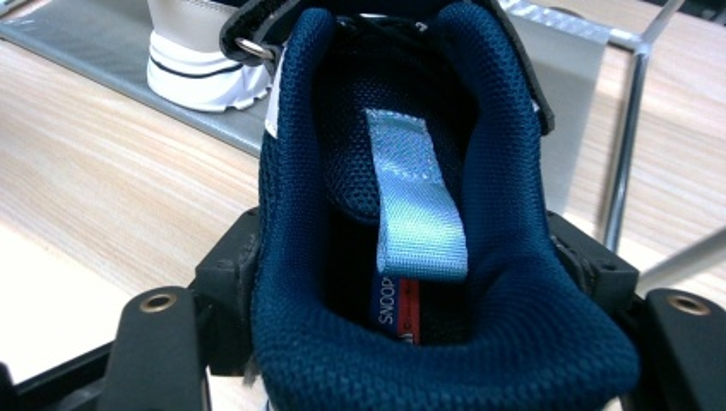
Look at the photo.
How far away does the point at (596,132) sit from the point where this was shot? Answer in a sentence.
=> By my estimate, the point at (596,132) is 26.7 cm from the camera.
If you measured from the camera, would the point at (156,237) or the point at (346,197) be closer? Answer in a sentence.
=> Of the point at (156,237) and the point at (346,197), the camera is closer to the point at (346,197).
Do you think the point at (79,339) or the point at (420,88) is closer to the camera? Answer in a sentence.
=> Comparing the point at (79,339) with the point at (420,88), the nearer to the camera is the point at (420,88).
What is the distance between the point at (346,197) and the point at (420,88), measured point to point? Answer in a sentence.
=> The direct distance between the point at (346,197) and the point at (420,88) works out to 3.4 cm.
